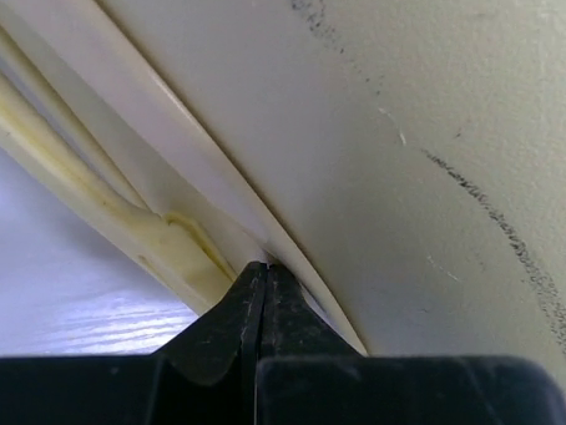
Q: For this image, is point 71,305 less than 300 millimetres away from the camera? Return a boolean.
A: True
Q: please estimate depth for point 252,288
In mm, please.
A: About 118 millimetres
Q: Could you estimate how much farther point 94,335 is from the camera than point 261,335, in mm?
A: About 132 millimetres
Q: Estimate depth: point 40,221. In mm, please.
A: About 209 millimetres
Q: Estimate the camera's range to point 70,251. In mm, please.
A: About 217 millimetres
